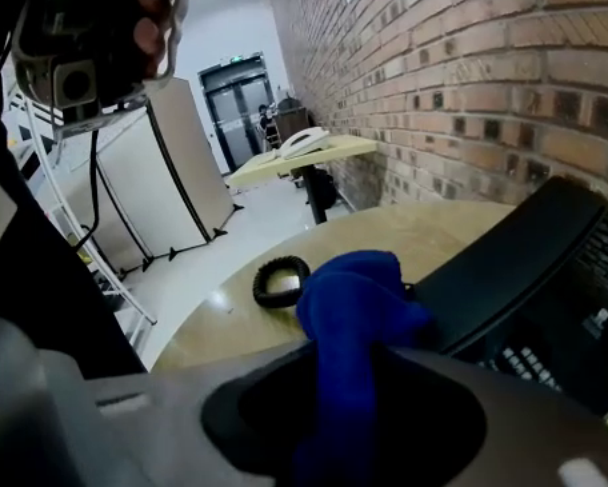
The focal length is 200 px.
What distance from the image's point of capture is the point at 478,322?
2.94 inches

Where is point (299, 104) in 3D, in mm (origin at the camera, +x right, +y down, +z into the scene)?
(-172, -2475, 3245)

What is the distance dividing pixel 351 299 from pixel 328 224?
0.22 metres

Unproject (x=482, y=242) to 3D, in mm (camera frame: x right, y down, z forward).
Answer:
(114, -1, 99)

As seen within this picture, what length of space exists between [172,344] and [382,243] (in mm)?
269

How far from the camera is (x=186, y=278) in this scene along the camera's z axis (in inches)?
69.71

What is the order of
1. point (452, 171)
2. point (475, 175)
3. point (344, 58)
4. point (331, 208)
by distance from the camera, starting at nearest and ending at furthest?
point (475, 175)
point (452, 171)
point (344, 58)
point (331, 208)

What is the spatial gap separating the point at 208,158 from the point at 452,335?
2.93 m

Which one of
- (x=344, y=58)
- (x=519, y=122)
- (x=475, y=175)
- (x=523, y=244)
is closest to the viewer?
(x=523, y=244)

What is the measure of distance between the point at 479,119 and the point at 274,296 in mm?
502

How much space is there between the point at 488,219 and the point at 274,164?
0.72 metres

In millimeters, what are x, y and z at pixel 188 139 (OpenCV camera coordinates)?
(-1341, -1149, 2074)

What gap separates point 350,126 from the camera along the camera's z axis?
114.4 centimetres

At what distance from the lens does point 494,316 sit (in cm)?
7.0

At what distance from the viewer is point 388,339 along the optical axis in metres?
0.10

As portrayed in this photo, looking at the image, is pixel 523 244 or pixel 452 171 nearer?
pixel 523 244

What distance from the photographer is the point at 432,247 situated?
202mm

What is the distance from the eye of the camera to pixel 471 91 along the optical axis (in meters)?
0.27

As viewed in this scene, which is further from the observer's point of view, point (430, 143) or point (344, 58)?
point (344, 58)

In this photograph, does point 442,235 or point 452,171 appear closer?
point 442,235

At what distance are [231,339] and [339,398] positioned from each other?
5.40 inches

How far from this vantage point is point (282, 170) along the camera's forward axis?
2.531ft

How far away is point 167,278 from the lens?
6.200 ft
